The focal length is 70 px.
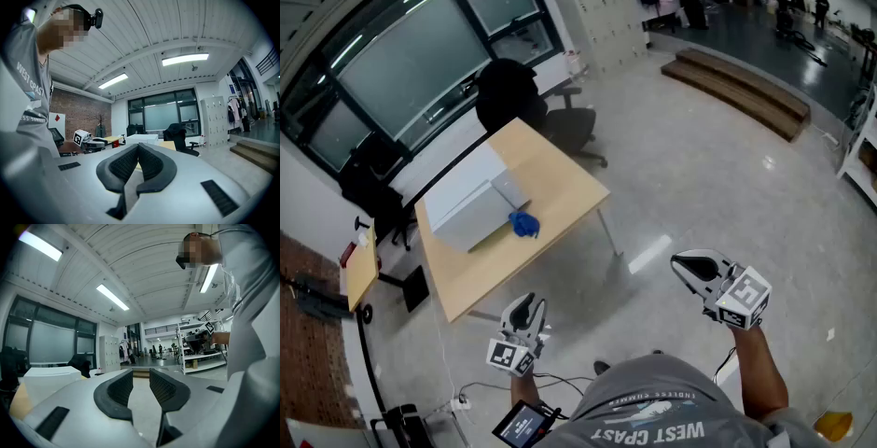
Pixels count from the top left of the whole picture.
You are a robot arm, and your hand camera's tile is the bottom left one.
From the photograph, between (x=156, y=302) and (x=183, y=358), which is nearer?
(x=183, y=358)

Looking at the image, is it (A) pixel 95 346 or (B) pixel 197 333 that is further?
(A) pixel 95 346

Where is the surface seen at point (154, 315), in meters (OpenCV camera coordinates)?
(0.720, -1.042, 3.292)

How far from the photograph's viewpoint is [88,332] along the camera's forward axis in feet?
8.758

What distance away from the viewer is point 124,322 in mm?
3853

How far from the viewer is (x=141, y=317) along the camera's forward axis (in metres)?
3.530

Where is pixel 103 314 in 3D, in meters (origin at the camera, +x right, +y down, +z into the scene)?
(-1.847, -1.079, 3.094)

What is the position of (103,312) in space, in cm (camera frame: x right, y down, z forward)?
(-174.9, -112.1, 295.8)

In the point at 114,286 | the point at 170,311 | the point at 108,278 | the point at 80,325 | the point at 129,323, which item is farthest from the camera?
the point at 129,323

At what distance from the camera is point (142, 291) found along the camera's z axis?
191.3 centimetres

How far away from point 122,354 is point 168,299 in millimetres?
3181

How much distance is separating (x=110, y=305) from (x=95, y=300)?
2.070 ft

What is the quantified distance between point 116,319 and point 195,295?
403.5 cm

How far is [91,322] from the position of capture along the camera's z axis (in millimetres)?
2849

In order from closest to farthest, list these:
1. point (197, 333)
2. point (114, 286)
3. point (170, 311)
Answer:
1. point (197, 333)
2. point (114, 286)
3. point (170, 311)

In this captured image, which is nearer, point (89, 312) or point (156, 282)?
point (156, 282)

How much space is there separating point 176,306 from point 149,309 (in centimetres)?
130.7

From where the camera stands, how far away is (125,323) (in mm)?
3820

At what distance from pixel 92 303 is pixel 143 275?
6.848 feet

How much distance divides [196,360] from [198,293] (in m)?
2.457

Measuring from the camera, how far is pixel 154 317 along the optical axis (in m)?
3.299

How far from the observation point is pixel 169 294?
2054mm
